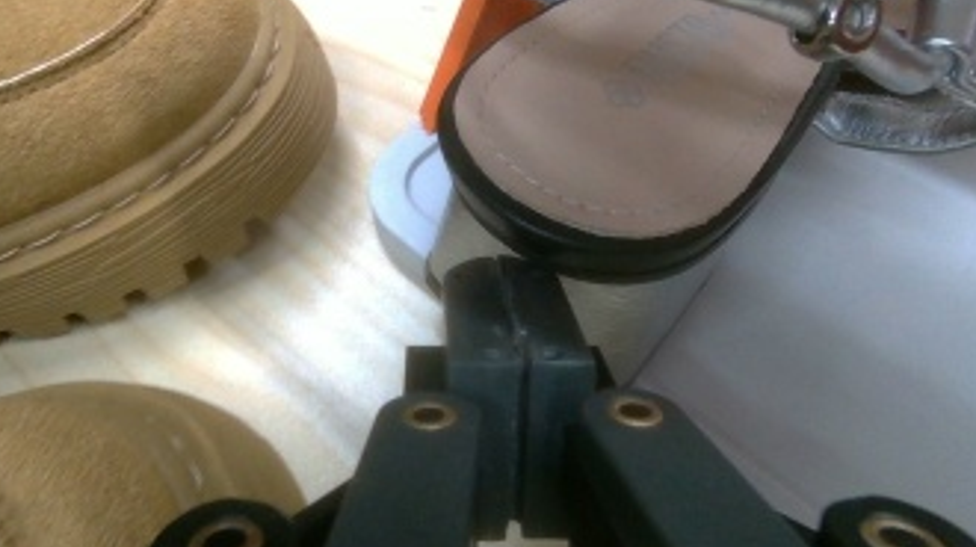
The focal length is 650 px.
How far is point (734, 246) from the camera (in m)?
0.147
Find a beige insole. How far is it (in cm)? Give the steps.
Position in the image: (628, 104)
Edge pixels: (474, 66), (769, 153)
Size in pixels = √((769 − 474)² + (153 − 66)²) = 308 px
Physical size ≈ 4.9 cm
Depth = focal length × physical size ÷ size in pixels = 650 × 4.9 ÷ 308 = 10.3 cm
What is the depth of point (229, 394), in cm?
14.9
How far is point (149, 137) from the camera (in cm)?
13.3
